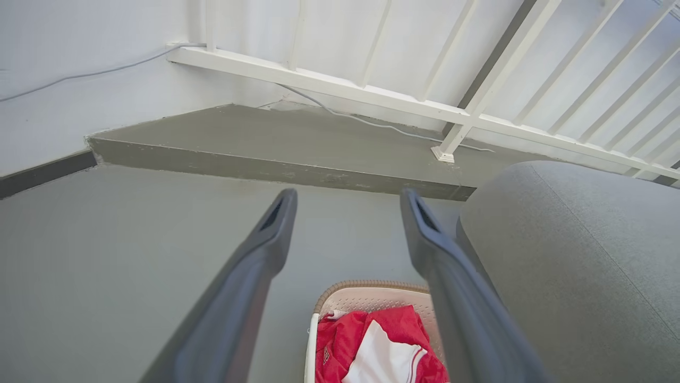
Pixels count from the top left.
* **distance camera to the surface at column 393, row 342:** 41.0 cm.
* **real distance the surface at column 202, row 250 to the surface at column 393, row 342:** 39.9 cm.
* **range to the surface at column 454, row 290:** 6.5 cm.
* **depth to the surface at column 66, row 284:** 41.1 cm.
